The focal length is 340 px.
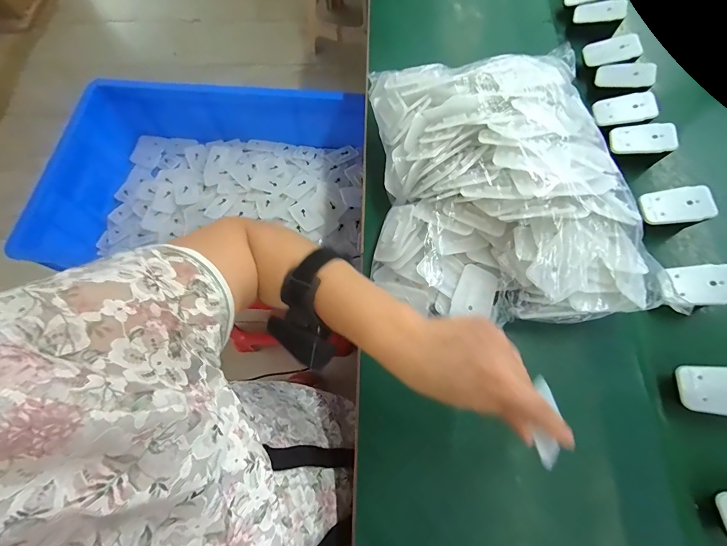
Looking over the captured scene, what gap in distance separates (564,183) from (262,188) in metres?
0.529

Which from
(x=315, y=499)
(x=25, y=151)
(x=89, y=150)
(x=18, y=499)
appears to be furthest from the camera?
(x=25, y=151)

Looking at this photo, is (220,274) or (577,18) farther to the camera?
(577,18)

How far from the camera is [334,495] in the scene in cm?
37.4

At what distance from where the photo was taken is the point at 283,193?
26.11 inches

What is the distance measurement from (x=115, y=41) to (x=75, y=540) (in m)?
1.871

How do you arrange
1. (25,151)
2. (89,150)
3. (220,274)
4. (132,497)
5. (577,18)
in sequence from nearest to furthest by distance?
(132,497) → (220,274) → (577,18) → (89,150) → (25,151)

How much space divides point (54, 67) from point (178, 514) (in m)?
1.865

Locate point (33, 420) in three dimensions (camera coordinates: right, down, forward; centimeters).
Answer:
(-12.3, 5.5, 12.6)

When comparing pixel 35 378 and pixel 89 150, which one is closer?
pixel 35 378

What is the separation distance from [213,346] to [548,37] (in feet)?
2.132

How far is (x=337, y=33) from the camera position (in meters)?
1.347

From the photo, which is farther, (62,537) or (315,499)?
(315,499)

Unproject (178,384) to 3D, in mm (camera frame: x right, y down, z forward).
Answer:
(-105, 63, 192)

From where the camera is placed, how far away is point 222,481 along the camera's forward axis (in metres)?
0.201

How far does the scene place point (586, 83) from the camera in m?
0.483

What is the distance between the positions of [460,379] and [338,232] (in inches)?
17.58

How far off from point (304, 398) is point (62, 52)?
174.9cm

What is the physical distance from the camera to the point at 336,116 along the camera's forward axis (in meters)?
0.676

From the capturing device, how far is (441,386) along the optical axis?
0.783 ft

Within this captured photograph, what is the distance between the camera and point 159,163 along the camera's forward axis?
755 mm

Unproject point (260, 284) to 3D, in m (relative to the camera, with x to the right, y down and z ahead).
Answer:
(-0.093, 0.010, 0.305)

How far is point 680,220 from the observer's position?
0.383 m
